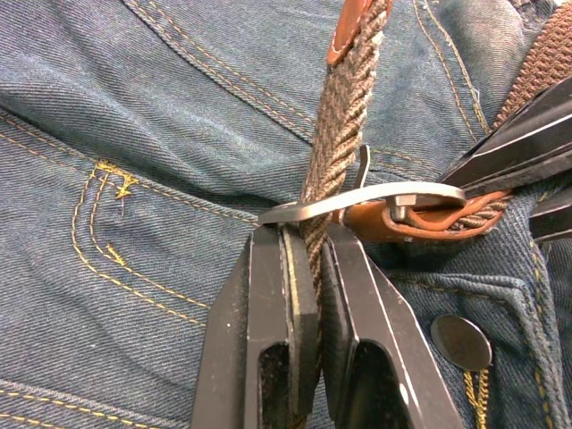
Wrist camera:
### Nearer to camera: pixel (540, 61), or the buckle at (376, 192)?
The buckle at (376, 192).

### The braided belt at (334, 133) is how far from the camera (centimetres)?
7.6 centimeters.

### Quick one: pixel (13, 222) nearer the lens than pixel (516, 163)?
No.

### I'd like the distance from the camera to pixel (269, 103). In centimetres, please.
15.6 centimeters.

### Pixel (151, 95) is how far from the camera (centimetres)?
14.5 centimeters.

